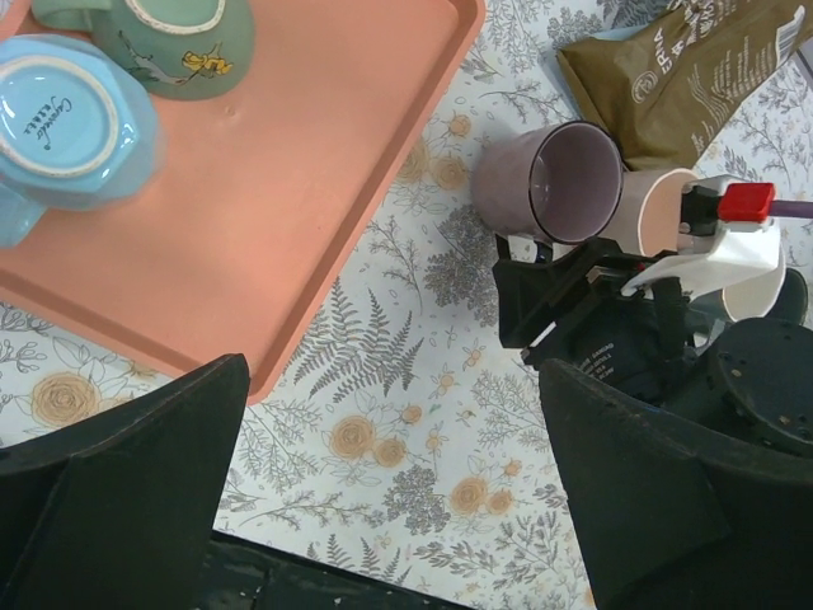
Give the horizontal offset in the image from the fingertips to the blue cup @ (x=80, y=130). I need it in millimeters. left 132
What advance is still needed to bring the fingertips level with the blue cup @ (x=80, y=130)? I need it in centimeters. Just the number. 10.7
